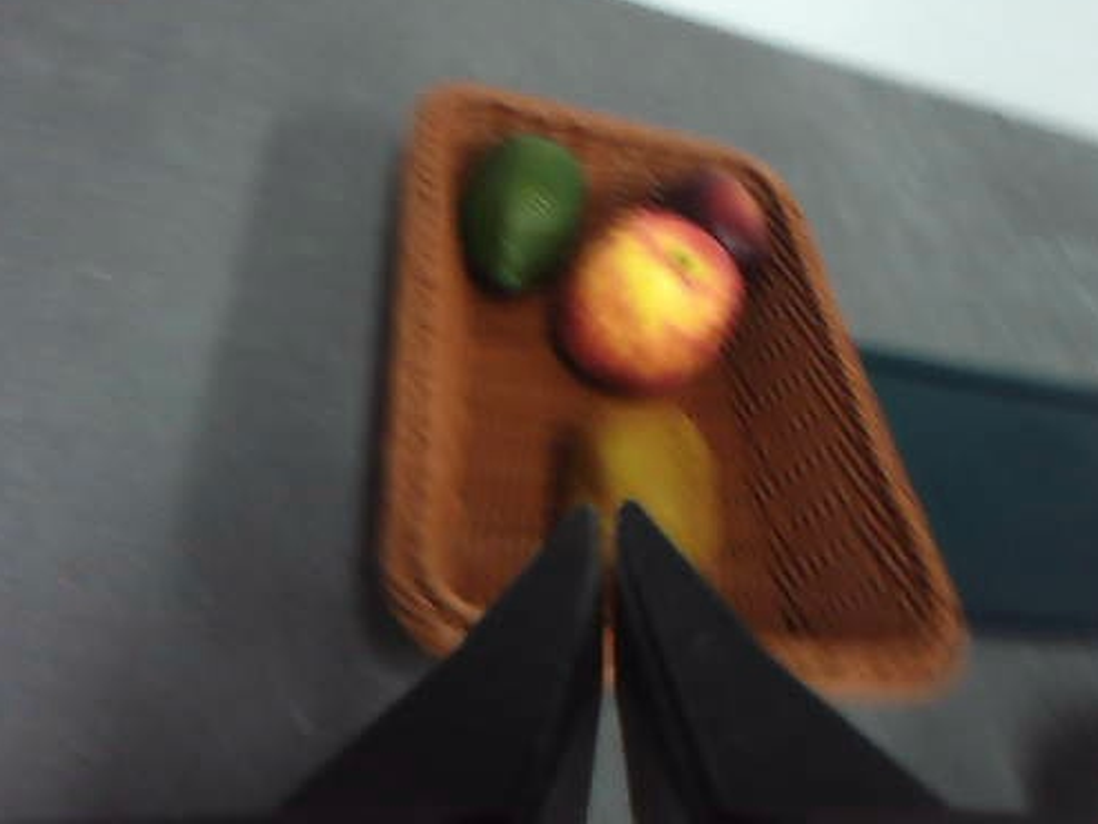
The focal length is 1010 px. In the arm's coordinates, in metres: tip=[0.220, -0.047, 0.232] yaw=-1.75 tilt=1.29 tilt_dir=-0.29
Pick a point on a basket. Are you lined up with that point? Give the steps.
Basket: at (462, 493)
Where the gripper would land if it went straight down: below the picture
Error right in the picture ≈ 0.009 m
Error up in the picture ≈ 0.166 m
Picture right, in the arm's axes = (cos(yaw), sin(yaw)) = (cos(-1.75), sin(-1.75)) = (-0.178, -0.984)
Picture up, in the arm's axes = (-sin(yaw), cos(yaw)) = (0.984, -0.178)
Move = error right × picture right + error up × picture up = 0.009 × (-0.178, -0.984) + 0.166 × (0.984, -0.178) = (0.162, -0.038) m
New position = tip + move = (0.220, -0.047) + (0.162, -0.038) = (0.382, -0.085) m
Distance to move = √(0.162² + (-0.038)²) = 0.166 m
Lined up (within 0.02 m)? 0.166 ≥ 0.02, so no
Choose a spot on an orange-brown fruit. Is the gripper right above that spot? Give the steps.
Orange-brown fruit: at (653, 464)
Where the gripper would land if it went straight down: below the picture
Error right in the picture ≈ 0.067 m
Error up in the picture ≈ 0.158 m
Picture right, in the arm's axes = (cos(yaw), sin(yaw)) = (cos(-1.75), sin(-1.75)) = (-0.178, -0.984)
Picture up, in the arm's axes = (-sin(yaw), cos(yaw)) = (0.984, -0.178)
Move = error right × picture right + error up × picture up = 0.067 × (-0.178, -0.984) + 0.158 × (0.984, -0.178) = (0.144, -0.094) m
New position = tip + move = (0.220, -0.047) + (0.144, -0.094) = (0.364, -0.141) m
Distance to move = √(0.144² + (-0.094)²) = 0.172 m
Lined up (within 0.02 m)? 0.172 ≥ 0.02, so no
